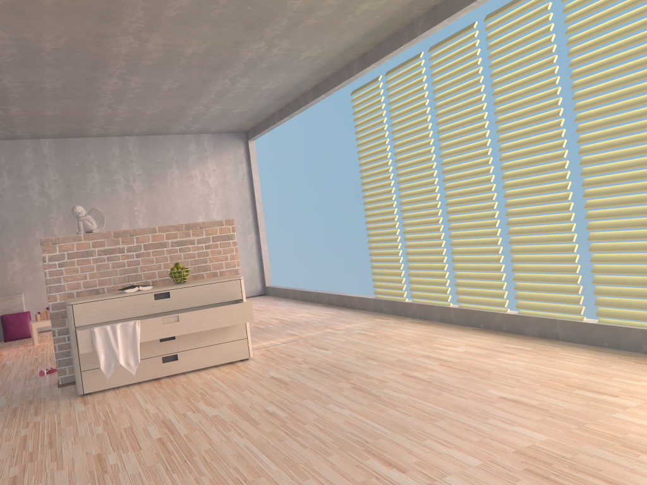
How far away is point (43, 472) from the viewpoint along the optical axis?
2.38 metres

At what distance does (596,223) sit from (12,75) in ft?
15.1

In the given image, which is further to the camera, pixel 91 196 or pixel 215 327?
pixel 91 196

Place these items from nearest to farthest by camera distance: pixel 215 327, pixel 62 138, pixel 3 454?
pixel 3 454 < pixel 215 327 < pixel 62 138

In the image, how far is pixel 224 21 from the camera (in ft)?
13.4

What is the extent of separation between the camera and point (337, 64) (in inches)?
215

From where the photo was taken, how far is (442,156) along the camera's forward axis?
4429 mm

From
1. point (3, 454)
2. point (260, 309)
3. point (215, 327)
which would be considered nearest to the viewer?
point (3, 454)

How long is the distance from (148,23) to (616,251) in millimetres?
3388

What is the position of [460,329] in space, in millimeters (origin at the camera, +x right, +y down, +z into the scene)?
(1047, 667, 4268)

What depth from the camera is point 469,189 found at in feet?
13.9

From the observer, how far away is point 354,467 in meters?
2.06

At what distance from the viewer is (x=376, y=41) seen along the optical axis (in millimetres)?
4921

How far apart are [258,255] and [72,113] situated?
333 cm

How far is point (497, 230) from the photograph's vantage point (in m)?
4.02

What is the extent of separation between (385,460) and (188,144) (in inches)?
265

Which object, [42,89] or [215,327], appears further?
[42,89]

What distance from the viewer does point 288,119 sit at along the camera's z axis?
712 centimetres

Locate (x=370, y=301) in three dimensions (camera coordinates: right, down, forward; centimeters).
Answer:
(48, 60, 566)

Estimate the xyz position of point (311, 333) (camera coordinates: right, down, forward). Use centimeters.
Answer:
(-11, 79, 485)

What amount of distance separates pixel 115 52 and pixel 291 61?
1565 millimetres

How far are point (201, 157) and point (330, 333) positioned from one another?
14.2 feet

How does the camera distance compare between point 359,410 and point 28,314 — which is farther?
point 28,314
